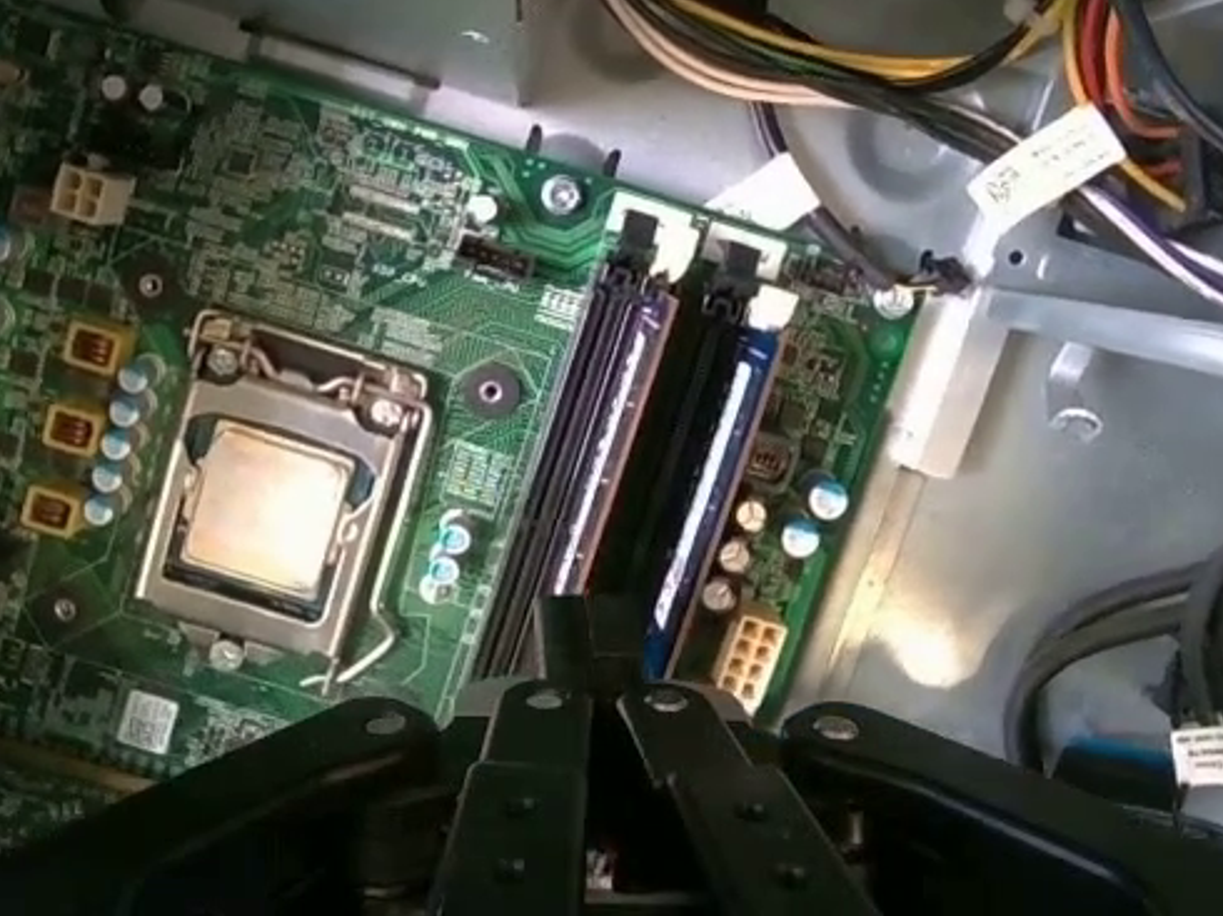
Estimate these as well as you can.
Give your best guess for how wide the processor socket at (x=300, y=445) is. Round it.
5 centimeters.

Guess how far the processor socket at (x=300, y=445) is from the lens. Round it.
21 centimeters.

